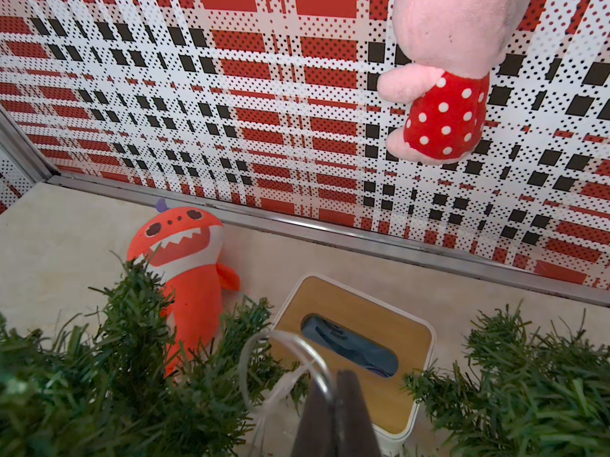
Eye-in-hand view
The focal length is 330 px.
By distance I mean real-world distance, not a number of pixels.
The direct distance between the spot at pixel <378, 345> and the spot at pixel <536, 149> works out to 29 centimeters.
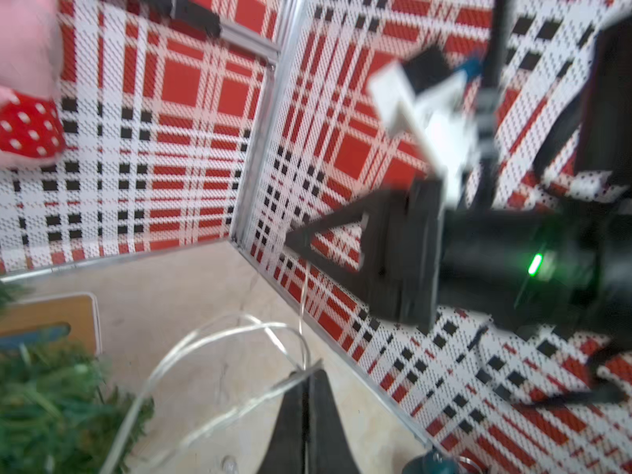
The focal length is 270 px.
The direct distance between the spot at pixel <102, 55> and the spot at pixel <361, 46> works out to 43 centimeters.
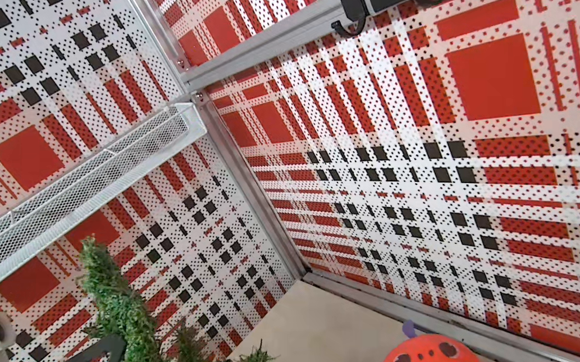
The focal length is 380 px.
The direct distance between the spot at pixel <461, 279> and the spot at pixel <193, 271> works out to 50 centimeters.
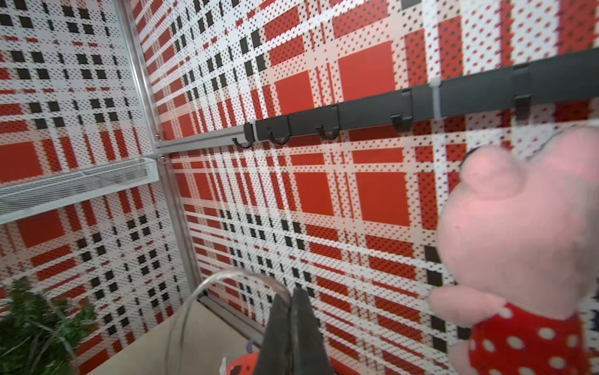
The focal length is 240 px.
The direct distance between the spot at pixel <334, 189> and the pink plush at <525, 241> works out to 23 centimeters.
